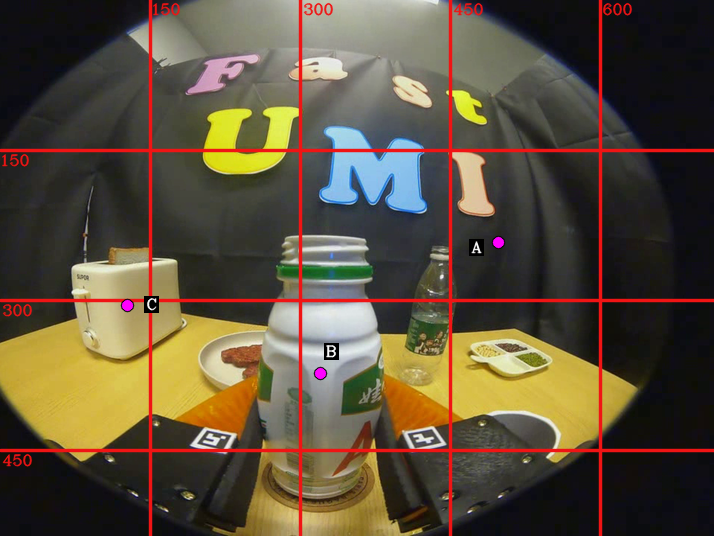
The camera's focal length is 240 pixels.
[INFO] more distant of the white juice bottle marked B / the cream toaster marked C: the cream toaster
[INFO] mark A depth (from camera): 82.2 cm
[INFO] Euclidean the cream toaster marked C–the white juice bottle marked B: 33.9 cm
